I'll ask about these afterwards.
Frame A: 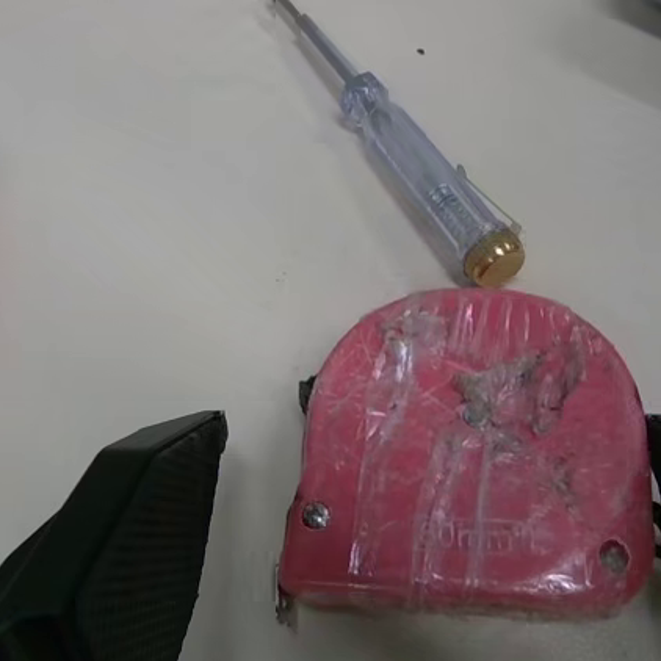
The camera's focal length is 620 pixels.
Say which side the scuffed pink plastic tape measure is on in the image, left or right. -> right
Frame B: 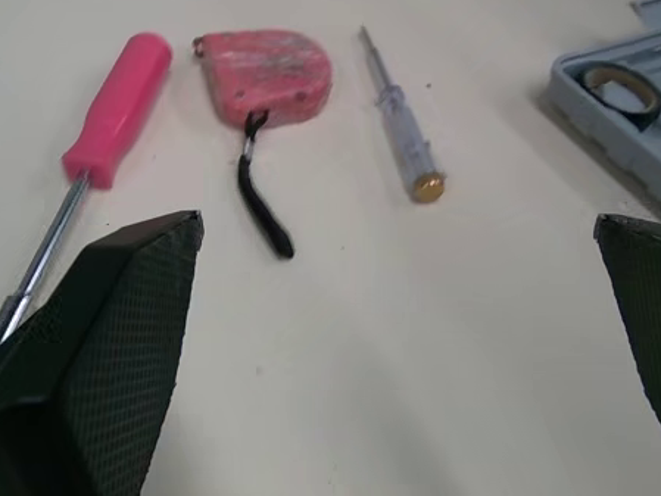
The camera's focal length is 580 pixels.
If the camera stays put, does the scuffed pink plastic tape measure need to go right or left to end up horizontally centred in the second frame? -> right
